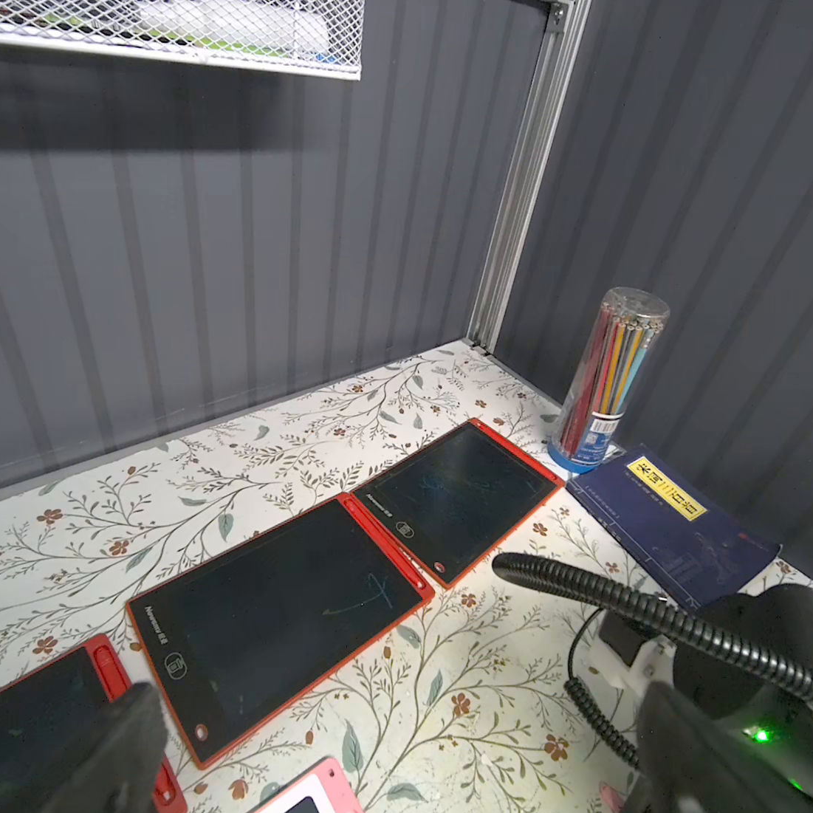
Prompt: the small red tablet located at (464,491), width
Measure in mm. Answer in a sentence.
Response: The estimated width of the small red tablet located at (464,491) is 138 mm.

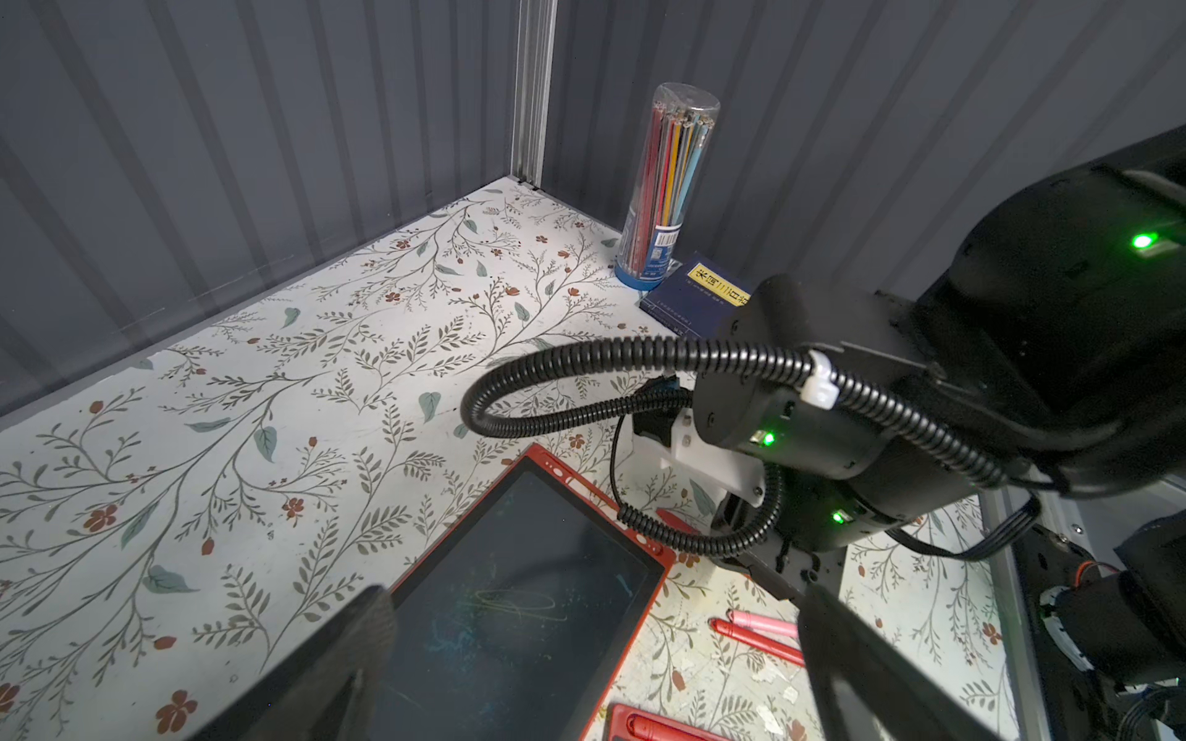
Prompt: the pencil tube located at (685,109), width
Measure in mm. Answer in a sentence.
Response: The estimated width of the pencil tube located at (685,109) is 60 mm.

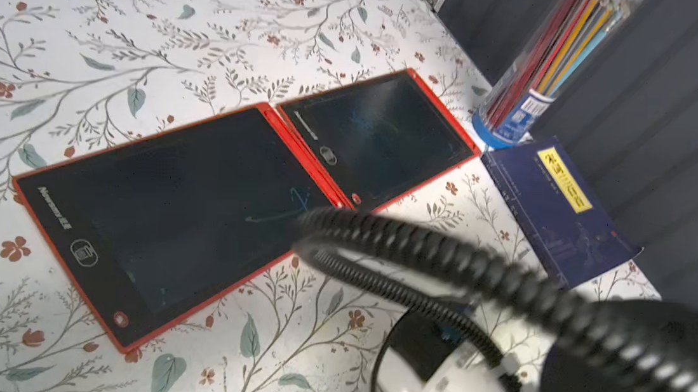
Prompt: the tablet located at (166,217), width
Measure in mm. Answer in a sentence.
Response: The estimated width of the tablet located at (166,217) is 137 mm.

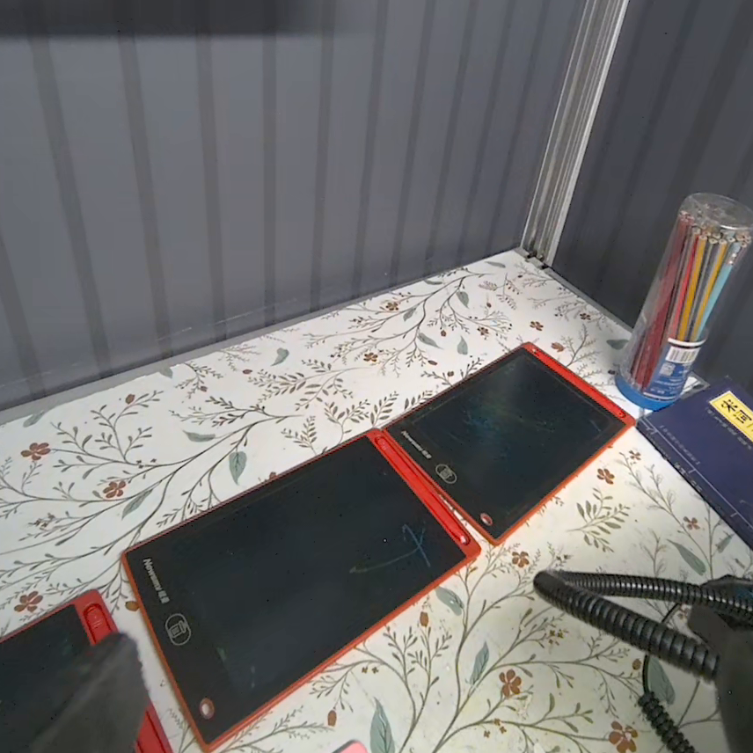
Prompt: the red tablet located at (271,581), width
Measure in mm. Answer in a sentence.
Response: The estimated width of the red tablet located at (271,581) is 136 mm.

